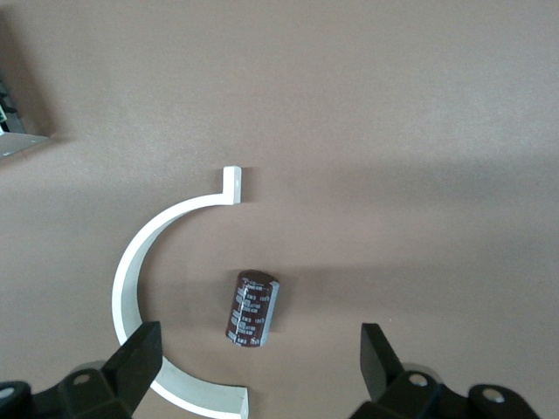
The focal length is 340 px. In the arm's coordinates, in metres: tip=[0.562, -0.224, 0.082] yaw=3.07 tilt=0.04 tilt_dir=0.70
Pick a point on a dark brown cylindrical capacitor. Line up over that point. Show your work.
Dark brown cylindrical capacitor: at (253, 305)
Going straight down, the gripper lands at: (269, 294)
Offset right in the picture: about -0.012 m
Offset up in the picture: about -0.007 m
Picture right, in the arm's axes = (cos(yaw), sin(yaw)) = (cos(3.07), sin(3.07)) = (-0.997, 0.072)
Picture up, in the arm's axes = (-sin(yaw), cos(yaw)) = (-0.072, -0.997)
Move = offset right * picture right + offset up * picture up = -0.012 * (-0.997, 0.072) + (-0.007) * (-0.072, -0.997) = (0.012, 0.006) m
Target = tip + move = (0.562, -0.224) + (0.012, 0.006) = (0.574, -0.218) m
Length of the move = sqrt(0.012^2 + 0.006^2) = 0.013 m
Lined up before moving (within 0.02 m)? 0.013 < 0.02, so yes
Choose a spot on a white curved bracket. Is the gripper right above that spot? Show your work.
White curved bracket: at (203, 397)
Going straight down, the gripper lands at: (269, 294)
Offset right in the picture: about -0.053 m
Offset up in the picture: about -0.086 m
Picture right, in the arm's axes = (cos(yaw), sin(yaw)) = (cos(3.07), sin(3.07)) = (-0.997, 0.072)
Picture up, in the arm's axes = (-sin(yaw), cos(yaw)) = (-0.072, -0.997)
Move = offset right * picture right + offset up * picture up = -0.053 * (-0.997, 0.072) + (-0.086) * (-0.072, -0.997) = (0.059, 0.082) m
Target = tip + move = (0.562, -0.224) + (0.059, 0.082) = (0.621, -0.142) m
Length of the move = sqrt(0.059^2 + 0.082^2) = 0.101 m
Lined up (within 0.02 m)? 0.101 >= 0.02, so no
